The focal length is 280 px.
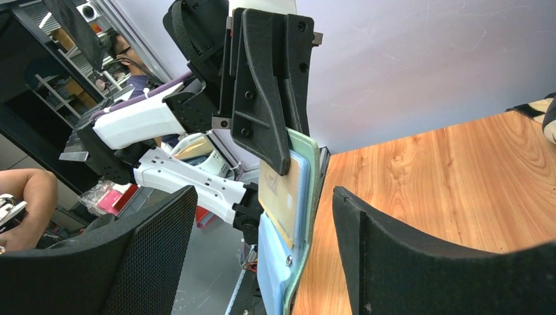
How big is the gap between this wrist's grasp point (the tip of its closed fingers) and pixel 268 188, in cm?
6.0

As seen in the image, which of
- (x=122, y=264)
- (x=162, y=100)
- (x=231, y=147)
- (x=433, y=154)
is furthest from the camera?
(x=231, y=147)

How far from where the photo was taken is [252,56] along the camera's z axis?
19.6 centimetres

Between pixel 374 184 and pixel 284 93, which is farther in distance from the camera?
pixel 374 184

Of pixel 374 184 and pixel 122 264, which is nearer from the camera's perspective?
pixel 122 264

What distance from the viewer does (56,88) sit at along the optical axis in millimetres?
3890

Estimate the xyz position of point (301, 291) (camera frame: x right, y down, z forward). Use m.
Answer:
(0.043, 0.227, 0.471)

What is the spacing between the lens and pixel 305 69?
209mm

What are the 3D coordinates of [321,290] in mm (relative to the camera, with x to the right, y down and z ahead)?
(74, 217, 453)

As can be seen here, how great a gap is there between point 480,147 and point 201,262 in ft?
2.06

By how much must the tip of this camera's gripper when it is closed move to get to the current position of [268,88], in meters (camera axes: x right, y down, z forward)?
(0.001, -0.065, 0.041)

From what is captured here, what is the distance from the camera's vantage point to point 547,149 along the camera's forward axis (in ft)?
1.41

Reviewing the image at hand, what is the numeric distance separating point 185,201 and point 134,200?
3.69 meters

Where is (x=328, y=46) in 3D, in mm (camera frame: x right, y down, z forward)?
(112, -230, 590)

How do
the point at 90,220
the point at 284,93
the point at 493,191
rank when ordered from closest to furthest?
the point at 284,93 → the point at 493,191 → the point at 90,220

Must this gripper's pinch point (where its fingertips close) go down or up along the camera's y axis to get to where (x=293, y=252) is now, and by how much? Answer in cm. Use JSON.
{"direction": "down", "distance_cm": 3.7}

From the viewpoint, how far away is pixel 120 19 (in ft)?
2.18

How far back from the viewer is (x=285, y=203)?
0.572ft

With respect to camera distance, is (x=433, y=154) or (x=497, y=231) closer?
(x=497, y=231)

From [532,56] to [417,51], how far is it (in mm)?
186

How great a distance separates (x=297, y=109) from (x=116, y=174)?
428 mm

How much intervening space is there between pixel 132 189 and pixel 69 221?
2.614 ft

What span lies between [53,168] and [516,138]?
4.26 m

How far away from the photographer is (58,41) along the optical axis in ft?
11.97

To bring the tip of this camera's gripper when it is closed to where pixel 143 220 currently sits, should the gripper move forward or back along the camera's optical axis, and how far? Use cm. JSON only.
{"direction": "back", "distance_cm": 5.4}

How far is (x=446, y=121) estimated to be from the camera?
0.60m

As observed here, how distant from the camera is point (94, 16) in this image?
25.62 inches
